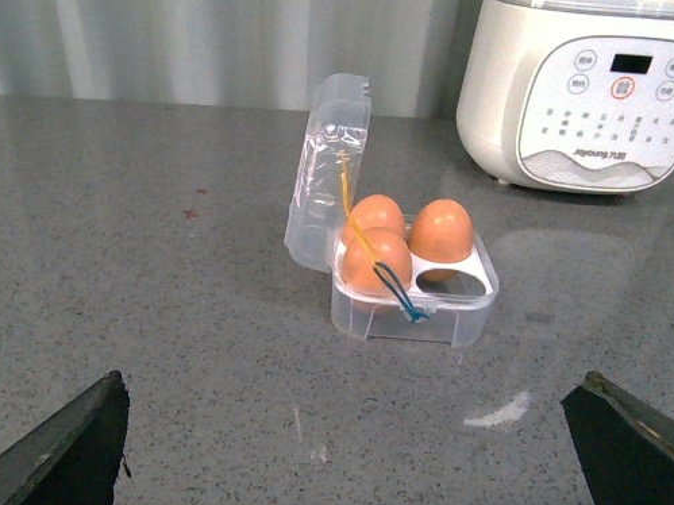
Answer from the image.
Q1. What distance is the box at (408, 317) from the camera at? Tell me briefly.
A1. About 12.1 in.

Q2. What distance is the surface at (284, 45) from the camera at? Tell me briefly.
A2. About 27.9 in.

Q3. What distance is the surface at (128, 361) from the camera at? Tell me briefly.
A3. About 11.4 in.

